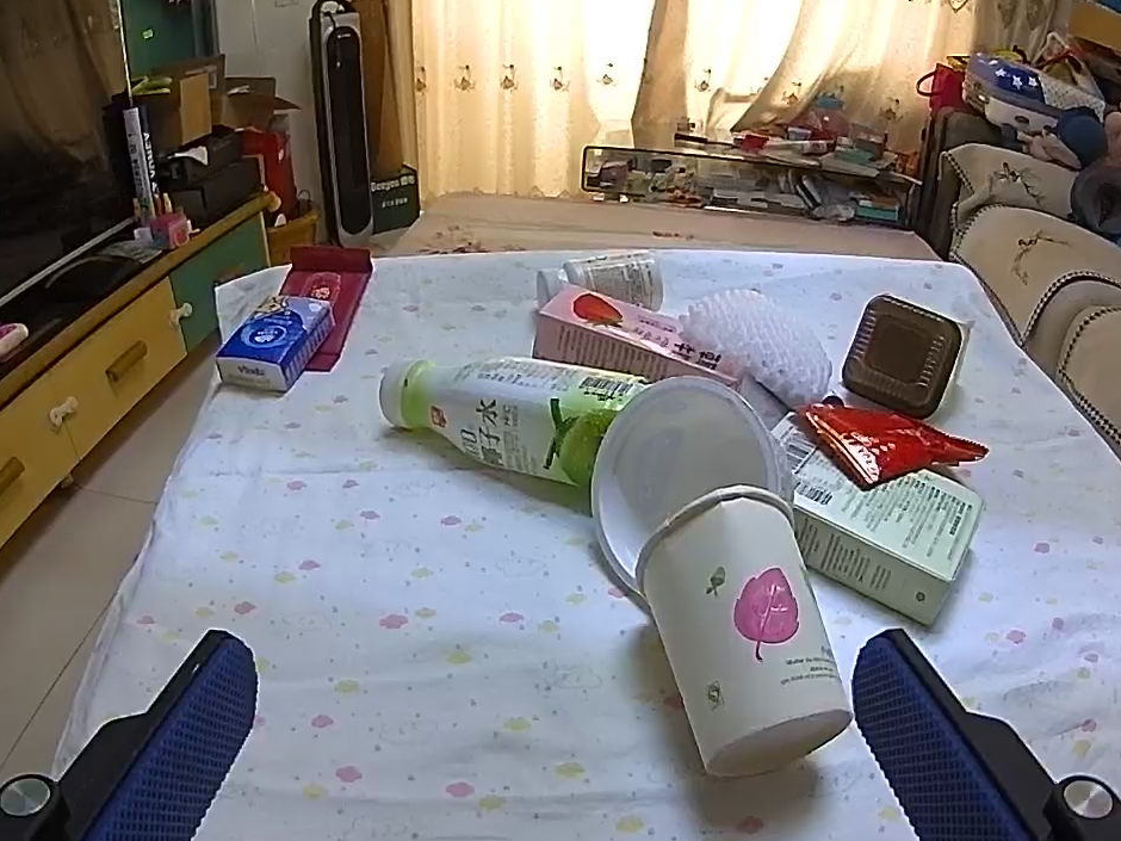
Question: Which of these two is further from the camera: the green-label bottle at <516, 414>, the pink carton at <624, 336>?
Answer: the pink carton

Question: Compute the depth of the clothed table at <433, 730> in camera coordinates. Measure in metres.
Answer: ~0.262 m

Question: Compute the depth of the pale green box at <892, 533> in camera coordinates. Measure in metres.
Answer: ~0.304 m

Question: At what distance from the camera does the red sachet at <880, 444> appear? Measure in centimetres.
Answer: ~34.6 cm

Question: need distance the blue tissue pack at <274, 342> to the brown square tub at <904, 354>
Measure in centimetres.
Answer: ~40.6 cm

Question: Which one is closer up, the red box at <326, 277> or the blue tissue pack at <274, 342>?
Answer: the blue tissue pack

